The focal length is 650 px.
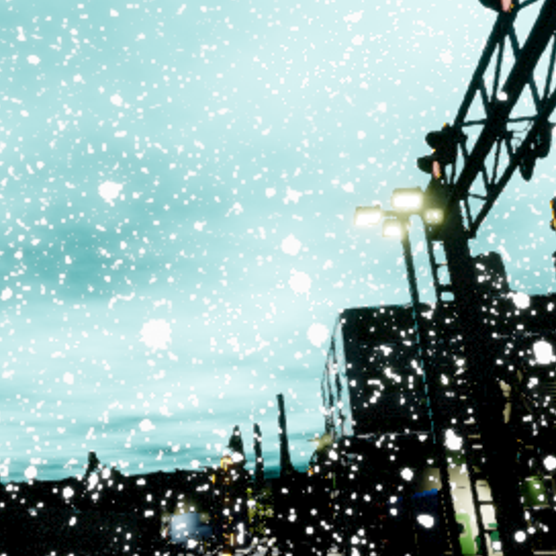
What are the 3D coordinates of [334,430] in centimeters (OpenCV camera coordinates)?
(466, 1258, 5563)

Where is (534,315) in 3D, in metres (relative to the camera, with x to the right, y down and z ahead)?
(16.38, 2.32, 42.39)

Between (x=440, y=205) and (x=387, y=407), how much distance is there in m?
28.3

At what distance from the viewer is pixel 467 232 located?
45.7 feet

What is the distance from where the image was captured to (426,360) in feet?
52.3

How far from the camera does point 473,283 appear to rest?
1381 centimetres

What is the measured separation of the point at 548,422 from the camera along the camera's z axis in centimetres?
3879

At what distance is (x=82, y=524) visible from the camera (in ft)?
90.6

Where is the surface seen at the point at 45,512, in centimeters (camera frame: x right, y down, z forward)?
(-832, 832, 2382)

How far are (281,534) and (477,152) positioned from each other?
32096 mm

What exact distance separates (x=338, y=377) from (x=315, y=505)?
39.9ft

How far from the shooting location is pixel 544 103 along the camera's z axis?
976 centimetres

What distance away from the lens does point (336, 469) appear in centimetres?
5098

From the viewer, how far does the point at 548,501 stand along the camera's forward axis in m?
31.7

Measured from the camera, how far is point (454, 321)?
139 ft
